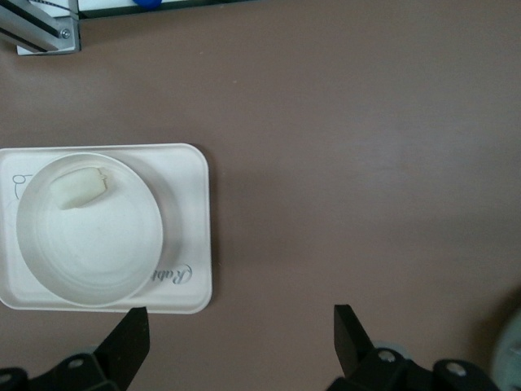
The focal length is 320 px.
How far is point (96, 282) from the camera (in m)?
0.427
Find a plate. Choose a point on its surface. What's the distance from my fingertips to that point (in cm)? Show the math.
Where the fingertips would meet: pixel (241, 311), depth ≈ 16.4 cm
Plate: pixel (93, 252), depth ≈ 42.5 cm
Ahead = object depth − fingertip depth = 42.5 − 16.4 = 26.1 cm
Right of the fingertips ≈ -21.9 cm
Down from the fingertips ≈ 1.6 cm
Distance = √(ahead² + right² + down²) = √(26.1² + (-21.9)² + 1.6²) = 34.1 cm
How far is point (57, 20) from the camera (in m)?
0.396
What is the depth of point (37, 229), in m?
0.421
